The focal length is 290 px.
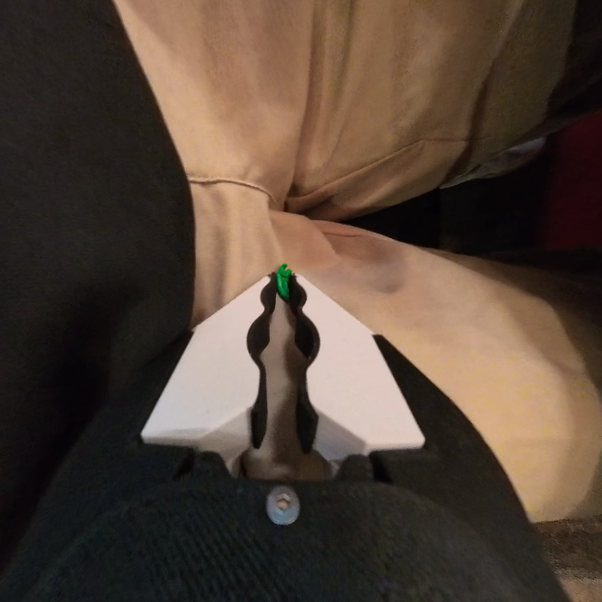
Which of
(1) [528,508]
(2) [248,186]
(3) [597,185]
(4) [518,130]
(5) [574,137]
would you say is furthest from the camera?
(5) [574,137]

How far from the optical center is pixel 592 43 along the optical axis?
173mm

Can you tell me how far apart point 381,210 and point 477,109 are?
0.269 ft

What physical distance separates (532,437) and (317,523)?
0.132 metres

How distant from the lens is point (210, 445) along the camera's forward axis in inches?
2.48

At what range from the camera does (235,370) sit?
8.0cm

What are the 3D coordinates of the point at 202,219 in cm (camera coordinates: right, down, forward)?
(-4.1, -3.3, 11.8)

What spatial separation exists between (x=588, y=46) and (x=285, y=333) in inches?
9.16

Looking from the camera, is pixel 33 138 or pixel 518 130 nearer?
pixel 33 138

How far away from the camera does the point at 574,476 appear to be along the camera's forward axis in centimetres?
13.9

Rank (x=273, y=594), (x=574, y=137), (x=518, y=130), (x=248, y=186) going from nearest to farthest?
(x=273, y=594) < (x=248, y=186) < (x=518, y=130) < (x=574, y=137)

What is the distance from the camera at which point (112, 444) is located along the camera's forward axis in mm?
60

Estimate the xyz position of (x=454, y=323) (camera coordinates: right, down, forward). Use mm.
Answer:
(71, 11, 141)

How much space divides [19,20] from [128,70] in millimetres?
22

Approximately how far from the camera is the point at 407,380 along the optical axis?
8.0 centimetres

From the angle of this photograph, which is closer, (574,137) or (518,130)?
(518,130)

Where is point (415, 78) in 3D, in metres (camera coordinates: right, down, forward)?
(0.059, -0.117, 0.158)

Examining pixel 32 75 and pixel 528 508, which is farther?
pixel 528 508

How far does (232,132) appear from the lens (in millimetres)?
117

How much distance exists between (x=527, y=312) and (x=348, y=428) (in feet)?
0.406

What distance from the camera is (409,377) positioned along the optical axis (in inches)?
3.17

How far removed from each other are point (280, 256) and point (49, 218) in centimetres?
9.8

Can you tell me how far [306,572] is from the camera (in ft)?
0.139
